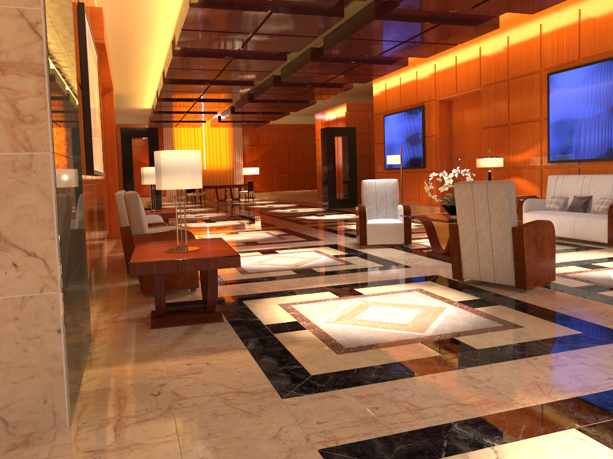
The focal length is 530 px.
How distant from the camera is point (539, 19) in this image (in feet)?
28.9

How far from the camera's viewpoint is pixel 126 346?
3414 millimetres

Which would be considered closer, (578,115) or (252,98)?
(578,115)

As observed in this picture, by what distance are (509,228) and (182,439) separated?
10.8ft

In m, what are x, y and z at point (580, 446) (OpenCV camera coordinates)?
(1.05, 0.91, 2.02)

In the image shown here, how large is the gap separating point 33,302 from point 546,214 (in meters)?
7.35

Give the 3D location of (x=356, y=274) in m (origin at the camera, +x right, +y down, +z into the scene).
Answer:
(0.53, 0.70, 5.58)

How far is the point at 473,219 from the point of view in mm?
4736

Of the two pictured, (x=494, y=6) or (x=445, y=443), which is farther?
(x=494, y=6)

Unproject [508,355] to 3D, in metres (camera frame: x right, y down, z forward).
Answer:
(1.15, 0.84, 3.02)

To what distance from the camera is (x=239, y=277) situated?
18.6 ft

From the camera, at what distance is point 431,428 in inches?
86.4

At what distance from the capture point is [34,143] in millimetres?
2220

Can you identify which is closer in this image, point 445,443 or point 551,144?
point 445,443

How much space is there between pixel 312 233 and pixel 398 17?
391 cm

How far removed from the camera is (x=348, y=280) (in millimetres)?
5314

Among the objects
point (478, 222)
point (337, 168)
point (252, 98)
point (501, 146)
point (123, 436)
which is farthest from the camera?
point (337, 168)

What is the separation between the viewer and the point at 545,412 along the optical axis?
2311 millimetres

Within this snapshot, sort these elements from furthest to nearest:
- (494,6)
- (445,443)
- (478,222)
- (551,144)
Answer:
(551,144) > (494,6) > (478,222) > (445,443)

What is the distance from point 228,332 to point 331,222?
8249 mm

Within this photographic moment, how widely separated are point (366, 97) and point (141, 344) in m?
19.5

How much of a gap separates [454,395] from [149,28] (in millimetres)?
10340

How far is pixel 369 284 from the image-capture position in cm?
509
